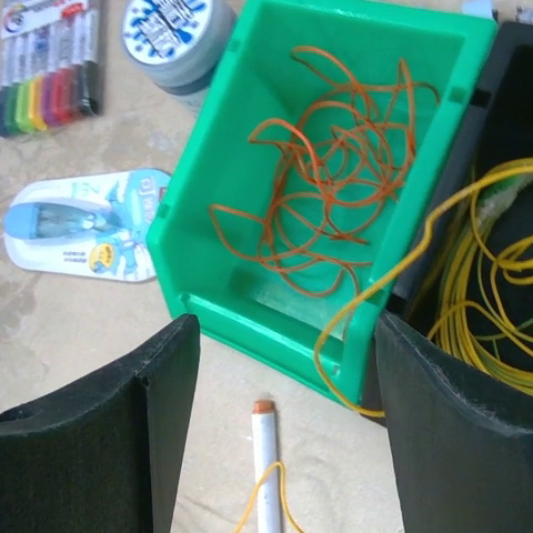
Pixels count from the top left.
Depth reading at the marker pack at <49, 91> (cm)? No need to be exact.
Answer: 37 cm
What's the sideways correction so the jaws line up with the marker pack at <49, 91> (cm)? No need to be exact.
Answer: Left: 19 cm
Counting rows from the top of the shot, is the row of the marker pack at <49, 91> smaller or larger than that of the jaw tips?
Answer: Smaller
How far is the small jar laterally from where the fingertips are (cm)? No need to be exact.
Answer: Left: 6 cm
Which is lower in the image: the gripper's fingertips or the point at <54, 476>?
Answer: The point at <54, 476>
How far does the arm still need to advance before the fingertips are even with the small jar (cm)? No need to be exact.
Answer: 19 cm
